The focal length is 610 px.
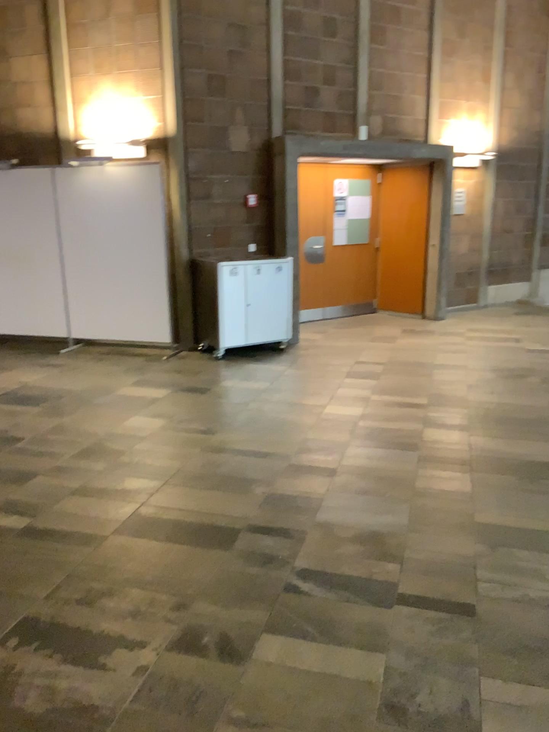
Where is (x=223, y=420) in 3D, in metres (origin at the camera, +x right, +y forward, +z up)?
(-0.39, 4.49, -0.42)

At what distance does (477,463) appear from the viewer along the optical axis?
12.1 feet

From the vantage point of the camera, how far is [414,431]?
422 cm

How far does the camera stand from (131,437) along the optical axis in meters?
4.18

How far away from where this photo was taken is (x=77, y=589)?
2.51 metres

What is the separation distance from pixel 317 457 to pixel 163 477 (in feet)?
3.13

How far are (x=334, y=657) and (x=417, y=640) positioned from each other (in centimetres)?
31

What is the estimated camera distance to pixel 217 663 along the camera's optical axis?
2088 millimetres

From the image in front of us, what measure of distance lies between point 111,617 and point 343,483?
5.03 ft

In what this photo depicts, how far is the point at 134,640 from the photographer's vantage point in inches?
86.8

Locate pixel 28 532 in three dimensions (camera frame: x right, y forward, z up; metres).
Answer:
(-1.19, 2.95, -0.81)

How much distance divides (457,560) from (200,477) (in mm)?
1523

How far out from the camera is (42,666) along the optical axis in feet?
6.85

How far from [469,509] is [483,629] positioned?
3.12ft

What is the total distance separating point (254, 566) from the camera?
2.65m

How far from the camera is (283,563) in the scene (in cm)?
267

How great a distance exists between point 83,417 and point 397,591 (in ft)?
9.59

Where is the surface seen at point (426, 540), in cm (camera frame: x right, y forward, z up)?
(70, 283, -82)
